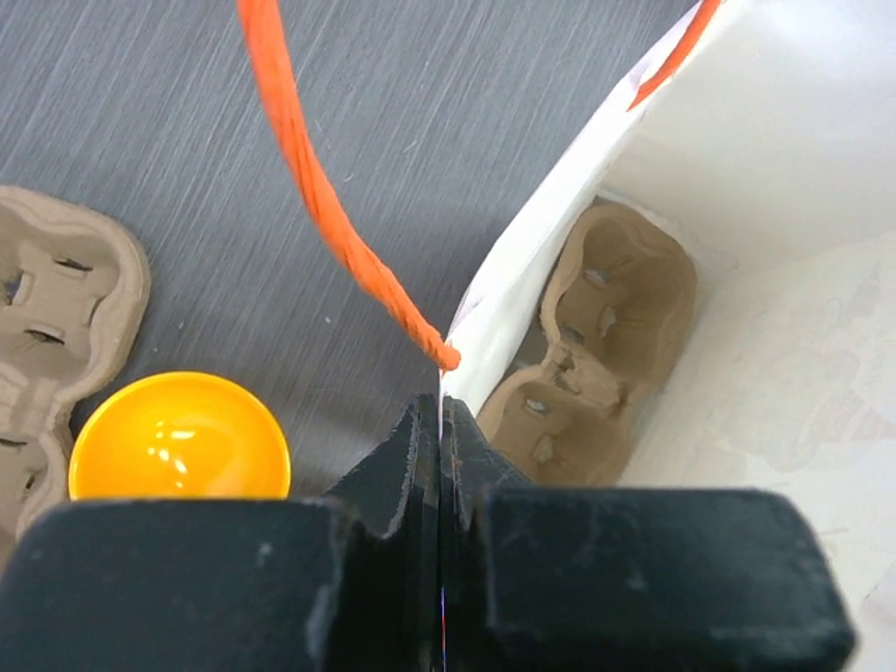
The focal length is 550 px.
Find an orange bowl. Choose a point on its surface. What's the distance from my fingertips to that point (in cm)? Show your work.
Where the fingertips would meet: pixel (436, 406), depth: about 14.9 cm
Orange bowl: pixel (178, 433), depth: about 32.0 cm
Forward = object depth - fingertip depth = 32.0 - 14.9 = 17.1 cm
Right of the fingertips: about -15.5 cm
Down from the fingertips: about 3.7 cm
Distance = sqrt(forward^2 + right^2 + down^2) = sqrt(17.1^2 + (-15.5)^2 + 3.7^2) = 23.4 cm
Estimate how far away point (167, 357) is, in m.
0.345
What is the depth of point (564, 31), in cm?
39.9
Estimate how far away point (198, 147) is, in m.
0.347
